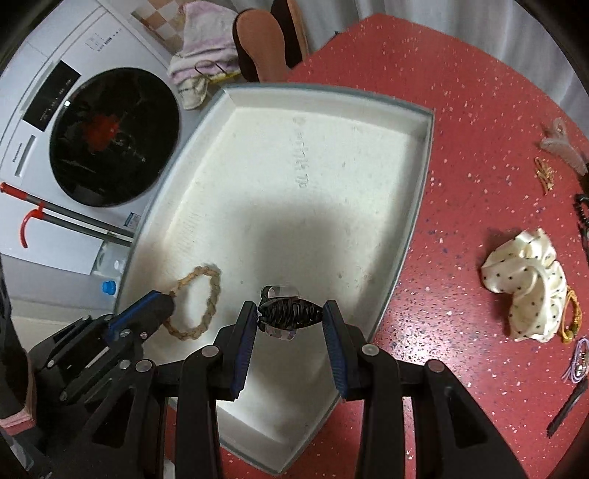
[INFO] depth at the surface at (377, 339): 14 centimetres
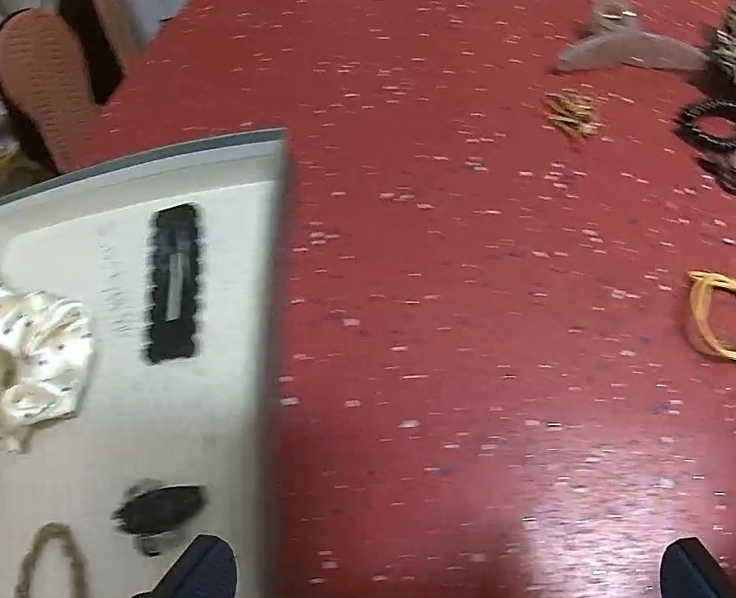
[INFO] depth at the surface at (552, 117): 27 centimetres
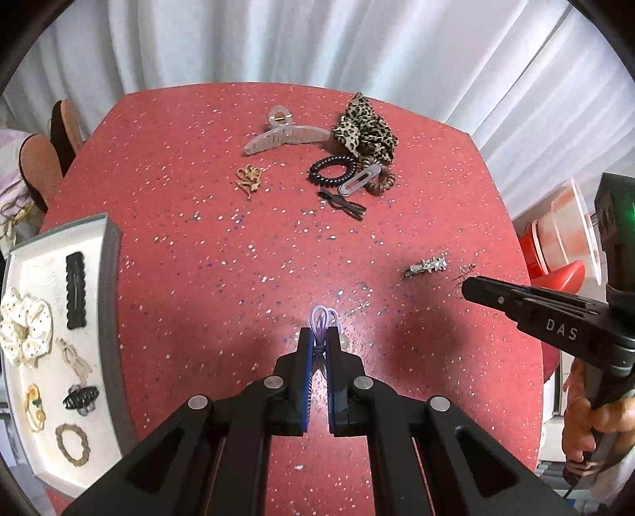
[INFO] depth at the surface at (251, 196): 24 centimetres
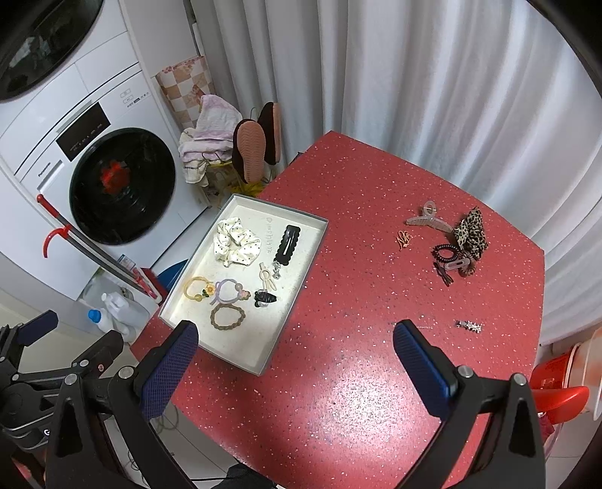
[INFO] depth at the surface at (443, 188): 49 centimetres
